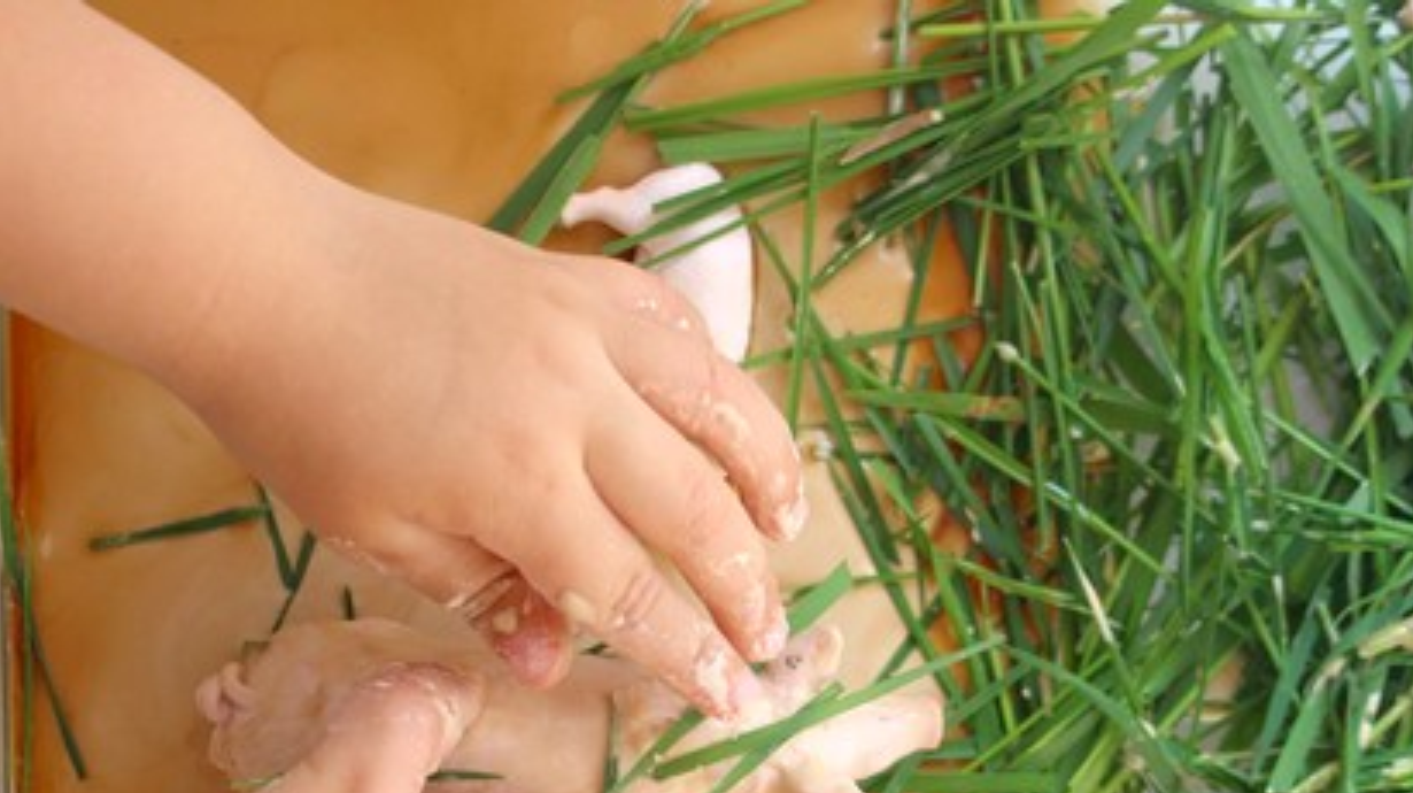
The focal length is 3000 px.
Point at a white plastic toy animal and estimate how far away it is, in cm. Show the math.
Location: (684, 249)
Edges: (597, 187), (749, 315)
Size in the image = sqrt((749 - 597)^2 + (315 - 187)^2) = 199 px
Real size: about 3.6 cm
Depth = focal length * real size / size in the image = 3000 * 3.6 / 199 = 54.3 cm
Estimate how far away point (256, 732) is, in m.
0.52
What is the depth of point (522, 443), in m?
0.45
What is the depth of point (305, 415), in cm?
44.4
